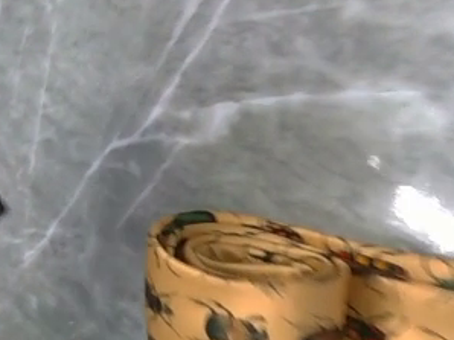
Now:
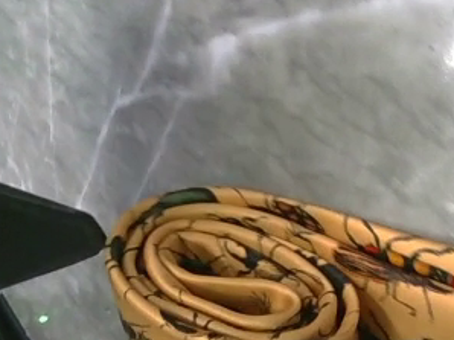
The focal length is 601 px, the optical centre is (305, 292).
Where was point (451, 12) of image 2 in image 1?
[399, 104]
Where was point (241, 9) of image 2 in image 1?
[243, 86]
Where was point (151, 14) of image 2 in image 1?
[160, 80]
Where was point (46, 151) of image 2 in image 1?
[21, 181]
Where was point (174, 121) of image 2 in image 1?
[171, 160]
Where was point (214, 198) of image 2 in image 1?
[215, 219]
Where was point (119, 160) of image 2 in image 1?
[108, 190]
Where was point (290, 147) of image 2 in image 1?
[275, 182]
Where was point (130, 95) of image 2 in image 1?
[128, 138]
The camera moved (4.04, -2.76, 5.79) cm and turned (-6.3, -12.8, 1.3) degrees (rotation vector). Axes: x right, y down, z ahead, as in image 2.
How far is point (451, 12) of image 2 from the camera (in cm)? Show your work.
Same point in image 1: (399, 104)
Lens distortion: small
With the camera's turn undone = (399, 104) rotated by (6.3, 12.8, -1.3) degrees = (546, 9)
Shift in x = 546 - 451 = 95 px
Pixels from centre = 546 - 305 = 241 px
Depth = (focal length · move right - pixels from centre · move ahead) / shift = (601 · 4.04 - 241 · 5.79) / 95 = (2428.04 - 1395.39) / 95 = 1032.65 / 95 = 10.9 cm
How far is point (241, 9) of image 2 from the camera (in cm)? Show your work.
Same point in image 1: (243, 86)
Lens distortion: small
With the camera's turn undone = (243, 86) rotated by (6.3, 12.8, -1.3) degrees = (373, 8)
Shift in x = 373 - 241 = 132 px
Pixels from centre = 373 - 305 = 68 px
Depth = (focal length · move right - pixels from centre · move ahead) / shift = (601 · 4.04 - 68 · 5.79) / 132 = (2428.04 - 393.72) / 132 = 2034.32 / 132 = 15.4 cm
